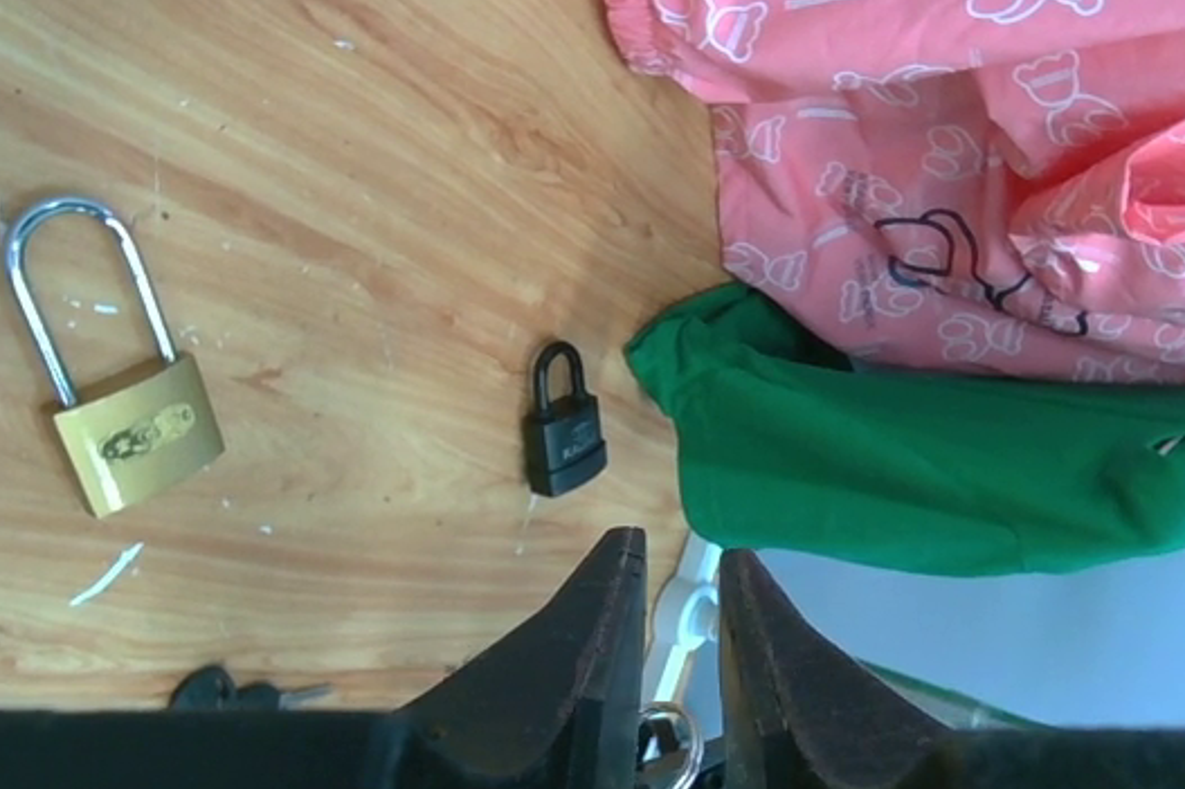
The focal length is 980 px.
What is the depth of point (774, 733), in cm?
7.6
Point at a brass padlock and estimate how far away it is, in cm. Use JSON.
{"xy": [138, 432], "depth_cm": 36.7}
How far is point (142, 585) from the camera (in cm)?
39.9
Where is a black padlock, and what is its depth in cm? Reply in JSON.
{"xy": [563, 421], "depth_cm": 57.7}
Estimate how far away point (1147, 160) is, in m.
0.505
